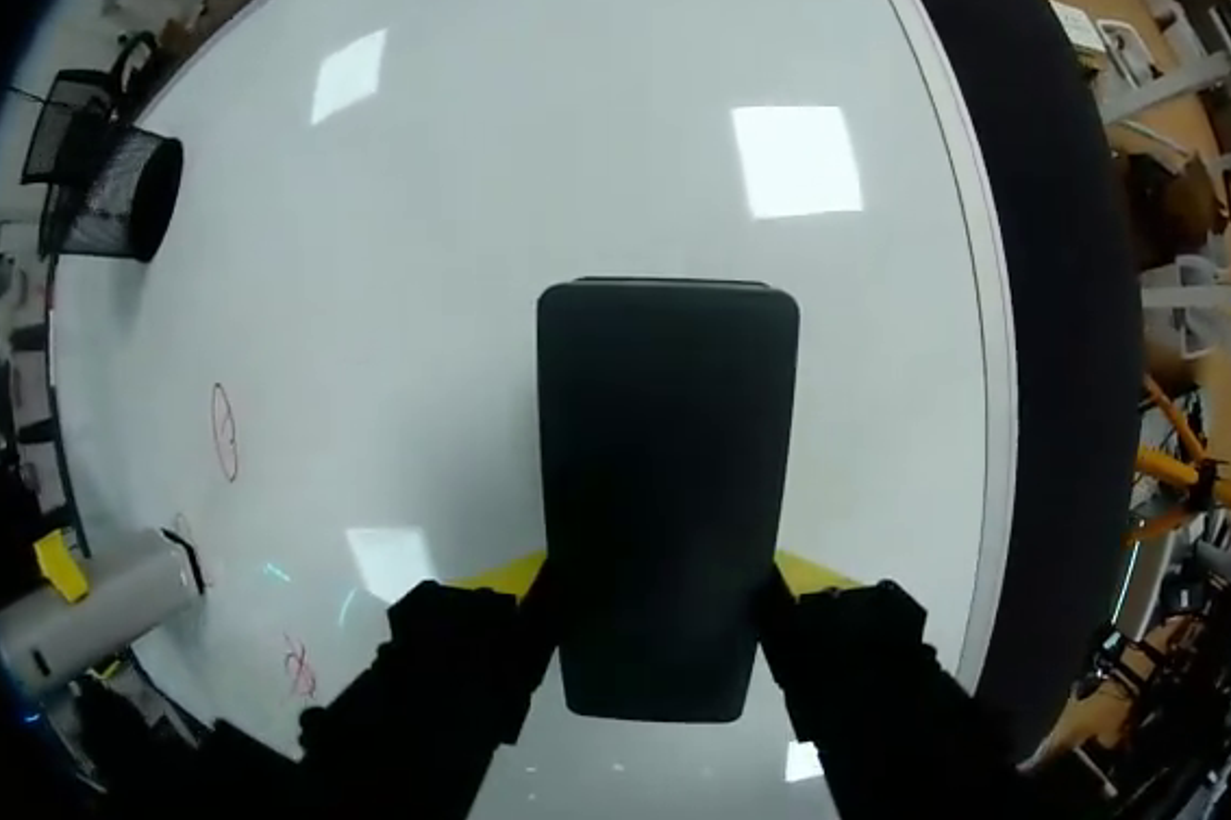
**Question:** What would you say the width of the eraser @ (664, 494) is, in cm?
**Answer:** 5.1 centimetres

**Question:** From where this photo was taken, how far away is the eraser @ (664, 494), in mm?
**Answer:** 92 millimetres

